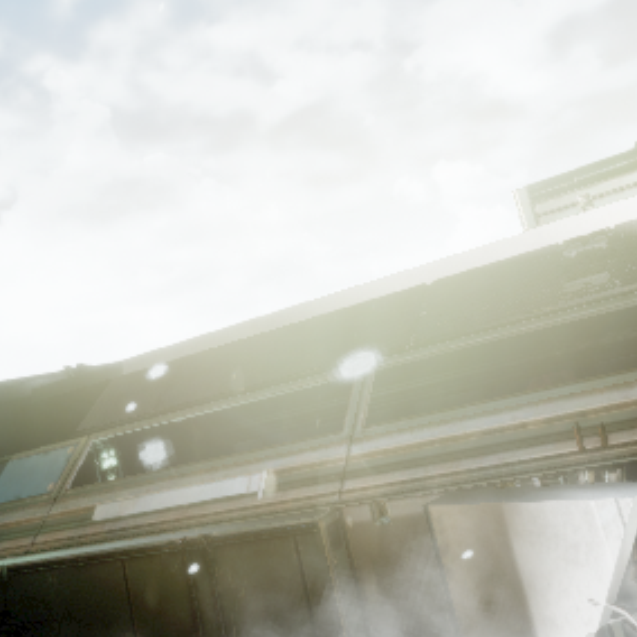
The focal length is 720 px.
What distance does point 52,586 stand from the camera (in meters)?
6.94

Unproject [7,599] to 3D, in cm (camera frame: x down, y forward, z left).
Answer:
(247, 728, 279)

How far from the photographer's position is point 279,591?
18.4 ft

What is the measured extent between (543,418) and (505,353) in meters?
6.89

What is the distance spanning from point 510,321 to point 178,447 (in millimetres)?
9110

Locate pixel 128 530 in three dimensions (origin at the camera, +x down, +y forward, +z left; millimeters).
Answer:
(1792, 6845, 1631)

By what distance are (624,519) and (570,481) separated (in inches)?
34.7

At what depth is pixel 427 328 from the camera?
7242mm

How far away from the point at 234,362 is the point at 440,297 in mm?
2795

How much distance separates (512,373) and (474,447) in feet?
23.6

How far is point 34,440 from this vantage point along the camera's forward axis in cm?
1041

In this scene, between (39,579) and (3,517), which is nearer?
(39,579)

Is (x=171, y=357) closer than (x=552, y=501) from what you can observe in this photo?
No

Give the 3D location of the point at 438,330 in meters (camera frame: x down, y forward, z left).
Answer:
(0.09, 7.10, -1.20)

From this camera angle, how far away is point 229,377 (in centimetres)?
873

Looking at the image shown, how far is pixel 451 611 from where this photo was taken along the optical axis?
4.71 metres

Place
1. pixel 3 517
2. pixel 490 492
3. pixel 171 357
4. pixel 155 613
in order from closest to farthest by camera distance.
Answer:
pixel 490 492 → pixel 155 613 → pixel 3 517 → pixel 171 357

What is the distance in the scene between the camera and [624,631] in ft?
15.1

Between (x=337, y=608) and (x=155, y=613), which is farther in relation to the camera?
(x=155, y=613)

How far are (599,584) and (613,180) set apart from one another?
22.7 ft

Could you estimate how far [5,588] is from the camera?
23.9 ft

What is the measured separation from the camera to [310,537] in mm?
5419

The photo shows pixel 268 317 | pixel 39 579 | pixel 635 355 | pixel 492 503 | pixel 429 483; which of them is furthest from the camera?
pixel 635 355
